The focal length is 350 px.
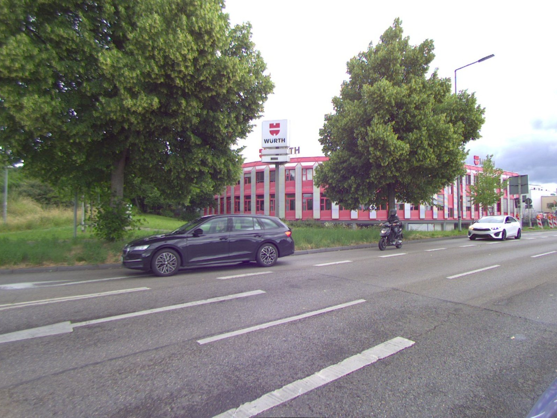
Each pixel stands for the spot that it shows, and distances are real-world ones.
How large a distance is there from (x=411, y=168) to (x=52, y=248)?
1647 centimetres

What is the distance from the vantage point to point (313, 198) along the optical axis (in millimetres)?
39652

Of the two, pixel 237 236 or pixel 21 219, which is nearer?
pixel 237 236

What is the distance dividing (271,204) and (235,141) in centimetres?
2909

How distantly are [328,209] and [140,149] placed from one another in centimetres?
2983

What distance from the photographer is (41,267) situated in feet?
31.7

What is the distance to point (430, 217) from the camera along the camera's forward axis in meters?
40.5

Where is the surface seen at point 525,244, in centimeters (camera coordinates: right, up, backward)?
(1113, -155, -1517)

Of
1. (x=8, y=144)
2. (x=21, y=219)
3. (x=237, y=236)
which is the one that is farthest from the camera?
(x=21, y=219)

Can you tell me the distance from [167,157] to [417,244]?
450 inches

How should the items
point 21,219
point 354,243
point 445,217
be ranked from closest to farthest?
1. point 354,243
2. point 21,219
3. point 445,217

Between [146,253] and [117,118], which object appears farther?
[117,118]

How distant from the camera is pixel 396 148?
15.4 meters

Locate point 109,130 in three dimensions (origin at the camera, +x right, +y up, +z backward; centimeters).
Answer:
(-533, 239, -1110)

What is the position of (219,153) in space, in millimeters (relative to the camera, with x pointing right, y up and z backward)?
(-2117, 1932, -12494)

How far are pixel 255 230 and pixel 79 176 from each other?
22.6 feet

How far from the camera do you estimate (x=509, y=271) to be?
822cm

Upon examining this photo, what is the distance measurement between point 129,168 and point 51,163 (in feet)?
7.69

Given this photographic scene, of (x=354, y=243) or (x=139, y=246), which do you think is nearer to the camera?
(x=139, y=246)

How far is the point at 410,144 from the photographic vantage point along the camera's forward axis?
1697 centimetres

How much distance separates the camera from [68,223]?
27.6 metres

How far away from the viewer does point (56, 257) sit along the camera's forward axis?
33.4 ft

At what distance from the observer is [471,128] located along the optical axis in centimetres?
1854
